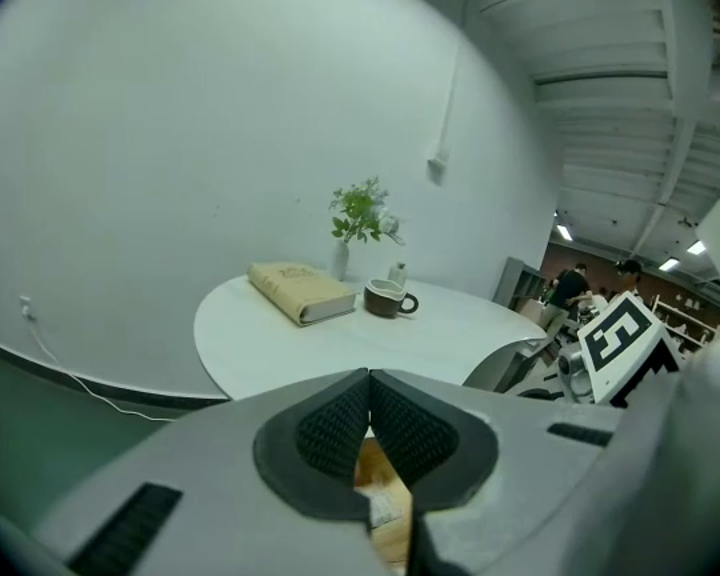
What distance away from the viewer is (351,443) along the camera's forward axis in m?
0.087

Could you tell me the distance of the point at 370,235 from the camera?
562 millimetres

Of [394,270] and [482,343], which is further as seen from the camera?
[394,270]

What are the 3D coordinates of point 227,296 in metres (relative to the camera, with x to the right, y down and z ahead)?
(-0.266, 0.021, 0.364)

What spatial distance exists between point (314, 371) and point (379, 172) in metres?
0.704

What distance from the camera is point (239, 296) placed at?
1.247 ft

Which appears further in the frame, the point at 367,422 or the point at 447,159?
the point at 447,159

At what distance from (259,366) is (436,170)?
0.955 m

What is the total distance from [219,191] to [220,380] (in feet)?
1.850

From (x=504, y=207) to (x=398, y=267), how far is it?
1.024 m

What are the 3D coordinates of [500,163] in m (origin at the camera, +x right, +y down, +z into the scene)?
(0.861, -0.750, 0.941)

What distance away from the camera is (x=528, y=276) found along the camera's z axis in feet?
4.540

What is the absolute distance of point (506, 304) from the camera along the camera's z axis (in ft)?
4.349

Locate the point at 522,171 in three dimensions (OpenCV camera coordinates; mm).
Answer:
(1161, -817, 1060)

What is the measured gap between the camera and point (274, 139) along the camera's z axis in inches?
19.67

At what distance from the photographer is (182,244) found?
1.654 feet

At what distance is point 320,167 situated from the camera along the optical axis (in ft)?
1.948

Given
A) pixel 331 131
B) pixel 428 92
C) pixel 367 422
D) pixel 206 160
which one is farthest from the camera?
pixel 428 92

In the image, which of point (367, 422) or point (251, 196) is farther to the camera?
point (251, 196)

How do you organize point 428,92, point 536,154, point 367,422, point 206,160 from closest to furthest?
point 367,422 → point 206,160 → point 428,92 → point 536,154

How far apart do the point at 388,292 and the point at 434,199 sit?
0.625 metres

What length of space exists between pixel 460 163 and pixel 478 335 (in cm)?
82.7

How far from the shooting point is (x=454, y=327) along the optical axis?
515mm
